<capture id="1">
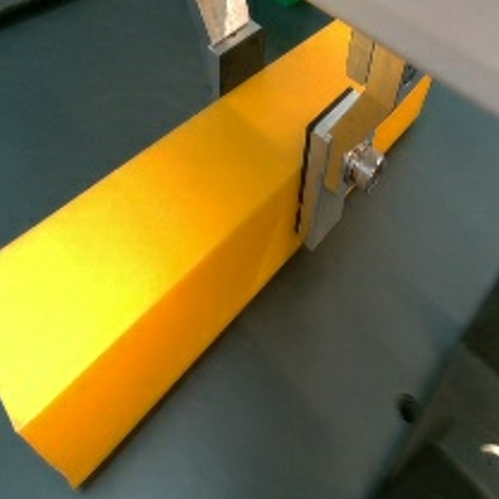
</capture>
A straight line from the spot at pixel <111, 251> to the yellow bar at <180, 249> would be 18 mm long.
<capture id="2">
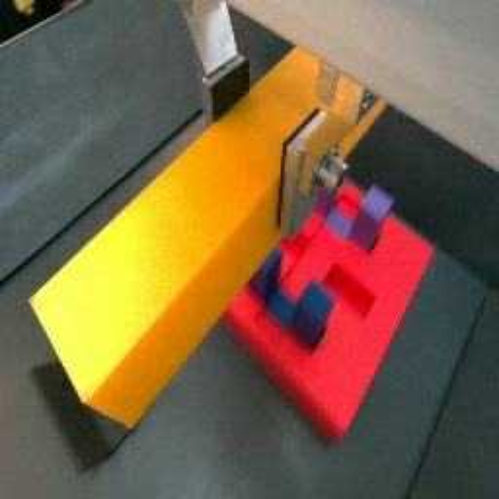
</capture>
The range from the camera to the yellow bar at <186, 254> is 124 mm.
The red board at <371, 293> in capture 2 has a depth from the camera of 387 mm.
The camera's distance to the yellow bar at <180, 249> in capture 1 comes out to 97 mm.
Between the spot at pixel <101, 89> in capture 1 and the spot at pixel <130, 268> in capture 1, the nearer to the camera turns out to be the spot at pixel <130, 268> in capture 1.
